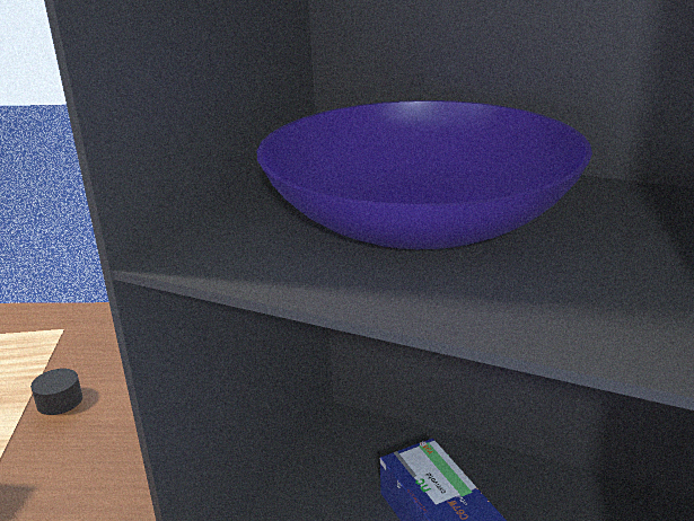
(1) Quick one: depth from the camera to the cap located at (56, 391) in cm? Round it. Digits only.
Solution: 68
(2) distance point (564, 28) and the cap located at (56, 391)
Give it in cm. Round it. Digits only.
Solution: 52
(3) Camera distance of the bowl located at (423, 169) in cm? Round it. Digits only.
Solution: 48
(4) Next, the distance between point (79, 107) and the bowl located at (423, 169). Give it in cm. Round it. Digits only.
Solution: 21
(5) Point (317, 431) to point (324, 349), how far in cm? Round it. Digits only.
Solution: 7
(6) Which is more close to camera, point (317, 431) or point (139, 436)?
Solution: point (139, 436)
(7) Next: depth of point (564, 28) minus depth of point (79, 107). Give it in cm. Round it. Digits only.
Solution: 10
